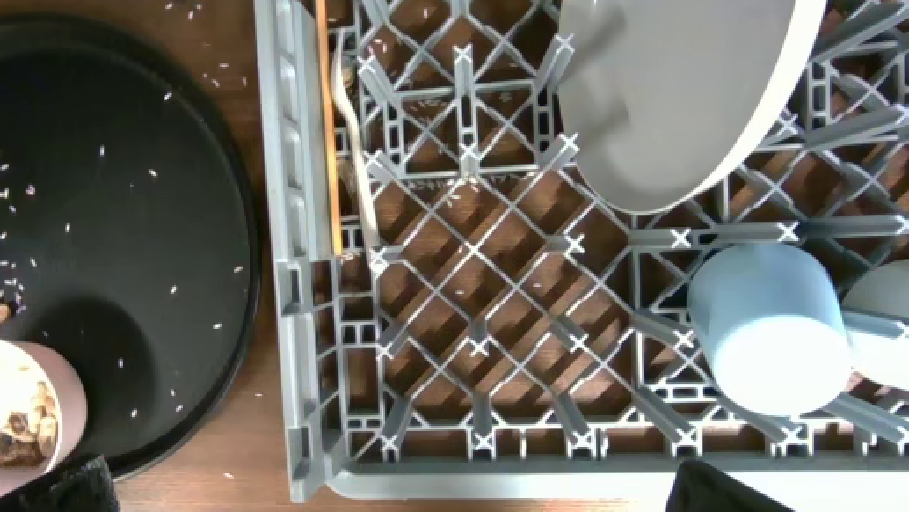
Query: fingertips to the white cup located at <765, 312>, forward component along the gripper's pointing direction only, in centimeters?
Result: 18.0cm
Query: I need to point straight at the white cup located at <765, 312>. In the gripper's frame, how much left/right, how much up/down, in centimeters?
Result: right 19.0cm, down 6.1cm
